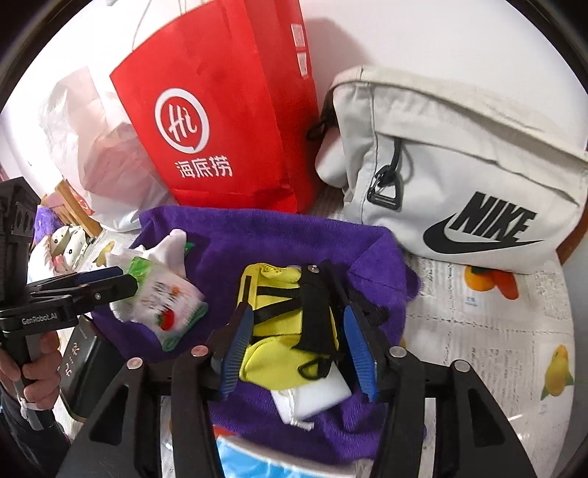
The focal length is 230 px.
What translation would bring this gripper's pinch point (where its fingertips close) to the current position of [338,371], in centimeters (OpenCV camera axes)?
(2.5, 4.4, 0.4)

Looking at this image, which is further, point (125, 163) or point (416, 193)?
point (125, 163)

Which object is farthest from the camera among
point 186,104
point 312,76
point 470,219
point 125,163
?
point 125,163

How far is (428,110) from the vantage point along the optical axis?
0.13 m

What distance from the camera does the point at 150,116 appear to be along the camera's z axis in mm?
196

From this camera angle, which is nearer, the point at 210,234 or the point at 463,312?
the point at 463,312

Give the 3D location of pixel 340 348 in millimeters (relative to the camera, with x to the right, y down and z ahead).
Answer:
(28, 65, 139)

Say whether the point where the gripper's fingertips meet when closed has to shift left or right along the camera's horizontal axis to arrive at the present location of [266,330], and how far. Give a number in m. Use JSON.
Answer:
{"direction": "left", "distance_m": 0.023}

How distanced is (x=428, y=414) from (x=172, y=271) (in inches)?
11.14

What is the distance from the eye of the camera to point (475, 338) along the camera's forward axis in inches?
6.15

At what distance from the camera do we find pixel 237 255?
0.859ft

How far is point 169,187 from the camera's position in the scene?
1.016 ft

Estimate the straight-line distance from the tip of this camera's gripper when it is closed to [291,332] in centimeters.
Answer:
2.6

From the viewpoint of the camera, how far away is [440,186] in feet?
0.51

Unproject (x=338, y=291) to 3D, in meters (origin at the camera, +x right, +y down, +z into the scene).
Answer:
(0.031, 0.032, 0.173)

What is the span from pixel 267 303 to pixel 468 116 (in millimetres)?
224

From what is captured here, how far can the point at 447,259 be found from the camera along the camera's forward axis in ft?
0.65

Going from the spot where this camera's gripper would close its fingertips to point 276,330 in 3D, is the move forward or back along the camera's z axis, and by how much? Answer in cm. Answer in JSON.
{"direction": "forward", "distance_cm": 2.1}

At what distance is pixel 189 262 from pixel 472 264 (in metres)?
0.34

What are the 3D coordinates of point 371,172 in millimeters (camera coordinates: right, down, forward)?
(67, -71, 191)

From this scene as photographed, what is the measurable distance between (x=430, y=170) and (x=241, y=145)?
0.18 meters

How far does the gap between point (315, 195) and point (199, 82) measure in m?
0.20

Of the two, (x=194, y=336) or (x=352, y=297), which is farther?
(x=194, y=336)

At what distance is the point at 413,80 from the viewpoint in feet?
0.41

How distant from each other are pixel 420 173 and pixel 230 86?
7.10 inches

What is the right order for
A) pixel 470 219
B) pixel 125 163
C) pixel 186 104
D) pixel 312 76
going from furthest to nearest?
pixel 125 163 > pixel 312 76 > pixel 186 104 > pixel 470 219

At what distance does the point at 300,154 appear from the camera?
0.23 meters
